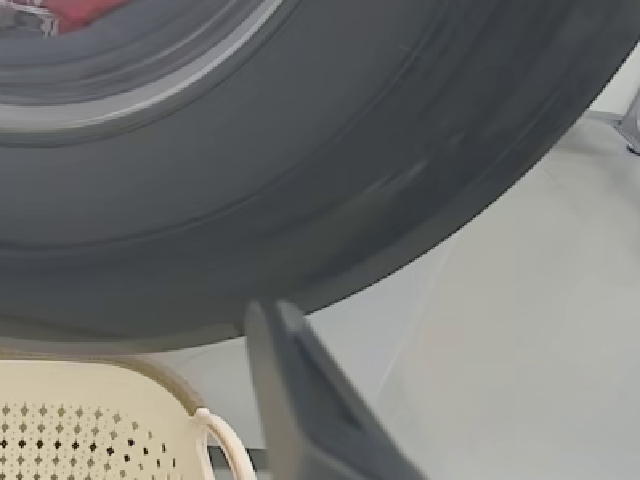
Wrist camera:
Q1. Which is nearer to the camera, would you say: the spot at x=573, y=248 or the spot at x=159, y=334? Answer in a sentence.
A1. Checking the spot at x=573, y=248 against the spot at x=159, y=334, the one with less depth is the spot at x=159, y=334.

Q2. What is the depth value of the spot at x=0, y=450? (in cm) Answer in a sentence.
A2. The spot at x=0, y=450 appears at a camera distance of 47.9cm.

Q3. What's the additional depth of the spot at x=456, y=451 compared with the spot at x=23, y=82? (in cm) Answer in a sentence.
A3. The camera's distance to the spot at x=456, y=451 is greater than its distance to the spot at x=23, y=82 by 32.7cm.

